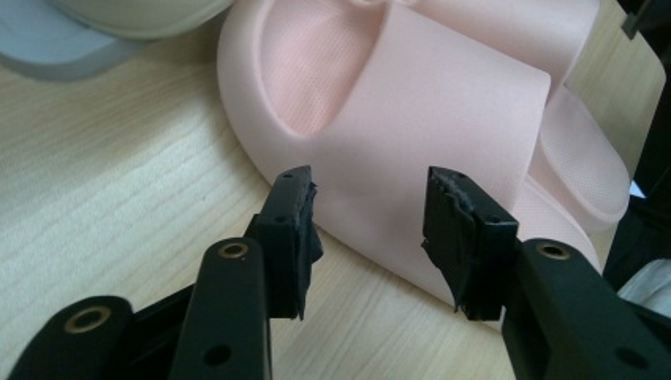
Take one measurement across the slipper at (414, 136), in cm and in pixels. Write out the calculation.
Actual size ≈ 10.7 cm
Opposite edges: (360, 253), (463, 35)
Apparent size = √((463 - 360)² + (253 - 35)²) = 241 px
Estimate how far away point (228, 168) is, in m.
0.157
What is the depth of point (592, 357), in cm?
4.9
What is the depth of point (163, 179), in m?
0.144
